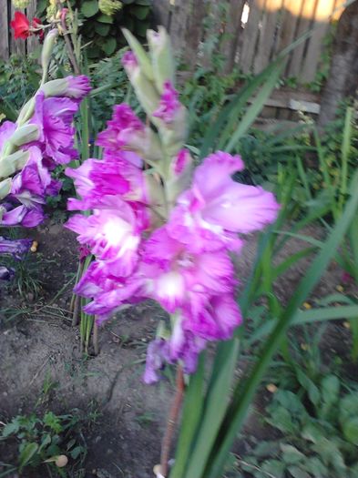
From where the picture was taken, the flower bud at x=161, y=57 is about 77.0 centimeters away.
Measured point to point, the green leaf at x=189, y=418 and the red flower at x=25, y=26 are 100.6 centimeters apart.
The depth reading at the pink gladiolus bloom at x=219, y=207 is 77.7 centimeters.
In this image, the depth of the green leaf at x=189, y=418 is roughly 86.3 centimeters.
